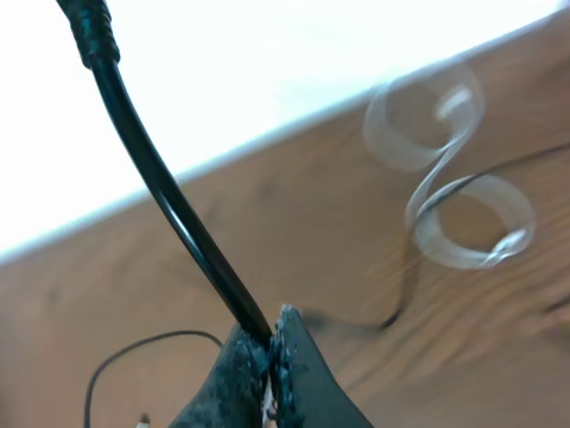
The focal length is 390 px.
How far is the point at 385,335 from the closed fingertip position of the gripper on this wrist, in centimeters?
37.0

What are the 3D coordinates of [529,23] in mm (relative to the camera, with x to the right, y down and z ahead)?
(334, -262, 544)

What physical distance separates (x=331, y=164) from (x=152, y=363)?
1.104ft

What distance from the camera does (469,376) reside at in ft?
1.33

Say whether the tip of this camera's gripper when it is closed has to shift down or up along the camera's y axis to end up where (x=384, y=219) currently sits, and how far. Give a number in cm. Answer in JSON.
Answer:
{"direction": "up", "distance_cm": 2.8}

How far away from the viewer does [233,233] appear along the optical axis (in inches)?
19.75

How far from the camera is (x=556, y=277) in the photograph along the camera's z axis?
428 mm

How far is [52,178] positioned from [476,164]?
1.721ft

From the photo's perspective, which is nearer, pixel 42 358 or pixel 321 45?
pixel 321 45

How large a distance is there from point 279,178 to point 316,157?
0.188 feet

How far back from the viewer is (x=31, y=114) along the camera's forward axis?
0.37 metres

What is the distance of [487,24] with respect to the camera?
1.689 feet

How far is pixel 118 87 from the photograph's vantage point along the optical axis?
0.08m

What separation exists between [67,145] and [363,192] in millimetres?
359

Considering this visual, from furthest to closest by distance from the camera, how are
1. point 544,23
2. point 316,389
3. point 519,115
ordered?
1. point 544,23
2. point 519,115
3. point 316,389

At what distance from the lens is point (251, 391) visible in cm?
6.2

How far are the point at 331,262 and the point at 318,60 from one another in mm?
240

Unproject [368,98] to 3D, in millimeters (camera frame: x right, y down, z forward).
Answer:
(116, -161, 542)

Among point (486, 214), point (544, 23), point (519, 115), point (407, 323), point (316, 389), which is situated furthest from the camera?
point (544, 23)

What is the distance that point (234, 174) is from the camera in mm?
533

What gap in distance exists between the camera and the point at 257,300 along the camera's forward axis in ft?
1.53

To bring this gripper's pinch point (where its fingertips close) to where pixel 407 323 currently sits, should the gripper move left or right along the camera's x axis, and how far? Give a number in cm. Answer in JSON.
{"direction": "right", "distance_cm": 14.1}

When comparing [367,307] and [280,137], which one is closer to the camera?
[367,307]

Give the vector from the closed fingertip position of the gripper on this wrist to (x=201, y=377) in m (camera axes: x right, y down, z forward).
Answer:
(-0.092, 0.156, 0.349)

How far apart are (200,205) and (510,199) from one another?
384 millimetres

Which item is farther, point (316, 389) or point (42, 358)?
point (42, 358)

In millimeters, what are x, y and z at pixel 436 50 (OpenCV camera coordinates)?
(201, -218, 524)
